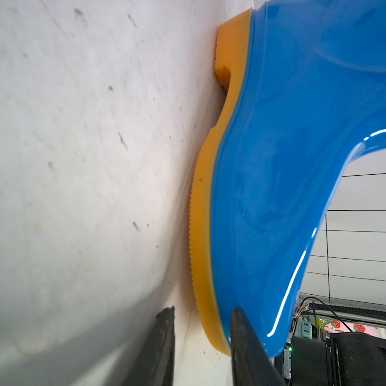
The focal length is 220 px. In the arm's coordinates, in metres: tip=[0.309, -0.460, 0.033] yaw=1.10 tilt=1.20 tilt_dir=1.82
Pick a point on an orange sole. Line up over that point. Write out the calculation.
Orange sole: at (203, 234)
Where the gripper would land: (194, 315)
Error right in the image ≈ -0.002 m
Error up in the image ≈ 0.033 m
Image right, in the arm's axes = (cos(yaw), sin(yaw)) = (cos(1.10), sin(1.10)) = (0.454, 0.891)
Image up, in the arm's axes = (-sin(yaw), cos(yaw)) = (-0.891, 0.454)
Move = error right * image right + error up * image up = -0.002 * (0.454, 0.891) + 0.033 * (-0.891, 0.454) = (-0.030, 0.013) m
New position = tip + move = (0.309, -0.460) + (-0.030, 0.013) = (0.279, -0.447) m
Distance to move = sqrt((-0.030)^2 + 0.013^2) = 0.033 m
Already lined up (within 0.02 m)? 0.033 >= 0.02, so no
